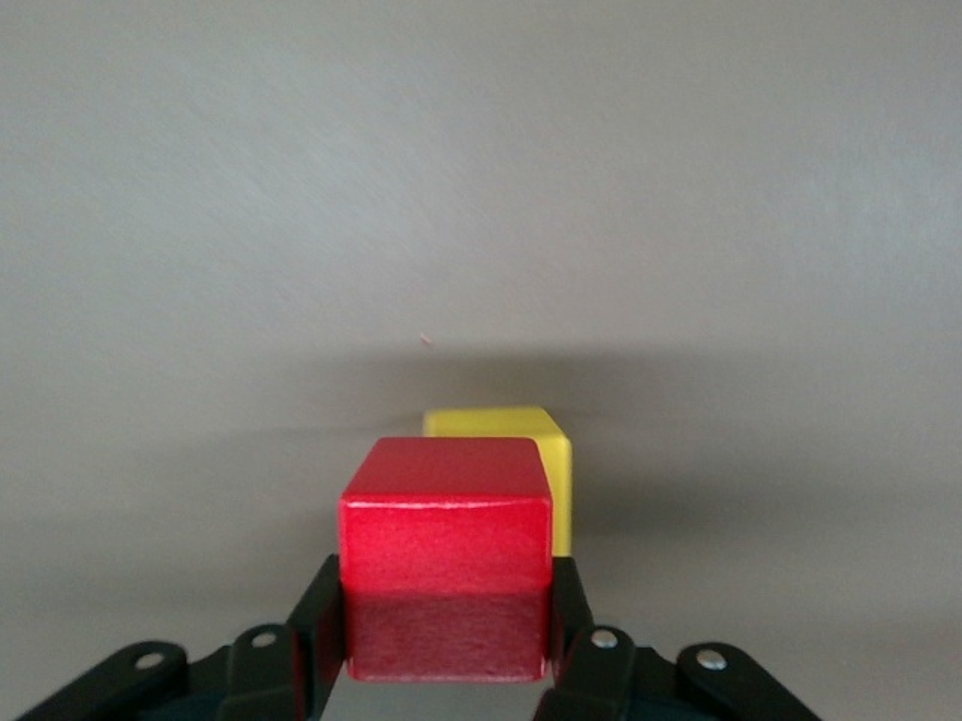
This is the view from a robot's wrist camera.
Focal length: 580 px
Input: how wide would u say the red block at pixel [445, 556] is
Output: From the image, the width of the red block at pixel [445, 556] is estimated at 50 mm.
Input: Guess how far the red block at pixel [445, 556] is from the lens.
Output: The camera's distance to the red block at pixel [445, 556] comes out to 137 mm.
